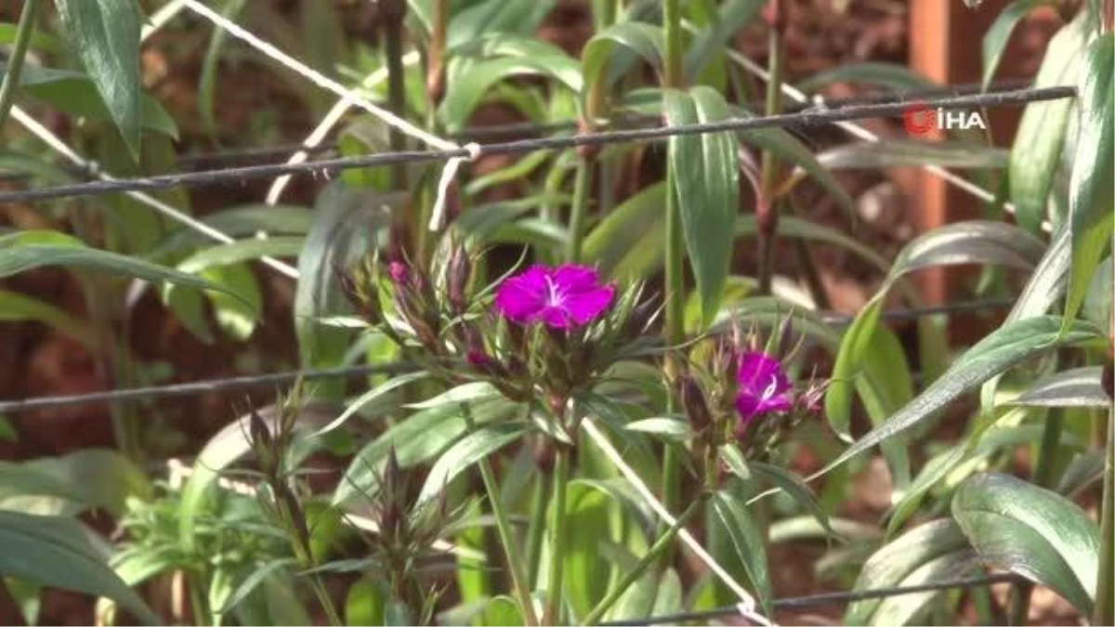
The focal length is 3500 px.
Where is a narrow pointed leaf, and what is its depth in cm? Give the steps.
Location: (703, 189)
Endpoints: (697, 87), (710, 321)
Size in the image = sqrt((710 - 697)**2 + (321 - 87)**2) = 234 px
True size ~ 6.3 cm
Depth = focal length * true size / size in the image = 3500 * 6.3 / 234 = 94.2 cm
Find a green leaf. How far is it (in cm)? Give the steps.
Location: (976, 372)
Endpoints: (818, 475), (1085, 322)
Size in the image = sqrt((1085 - 818)**2 + (475 - 322)**2) = 308 px
True size ~ 7.6 cm
Depth = focal length * true size / size in the image = 3500 * 7.6 / 308 = 86.4 cm
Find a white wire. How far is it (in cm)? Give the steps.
Location: (136, 195)
Endpoints: (11, 115), (296, 278)
Size in the image = sqrt((296 - 11)**2 + (278 - 115)**2) = 328 px
True size ~ 9.6 cm
Depth = focal length * true size / size in the image = 3500 * 9.6 / 328 = 102.4 cm
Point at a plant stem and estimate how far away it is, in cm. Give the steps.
Location: (1041, 481)
Endpoints: (1016, 626), (1055, 410)
Size in the image = sqrt((1055 - 1016)**2 + (626 - 410)**2) = 219 px
True size ~ 6.3 cm
Depth = focal length * true size / size in the image = 3500 * 6.3 / 219 = 100.7 cm
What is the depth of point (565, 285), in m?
0.836
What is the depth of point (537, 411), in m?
0.854
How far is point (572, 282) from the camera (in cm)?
83.7
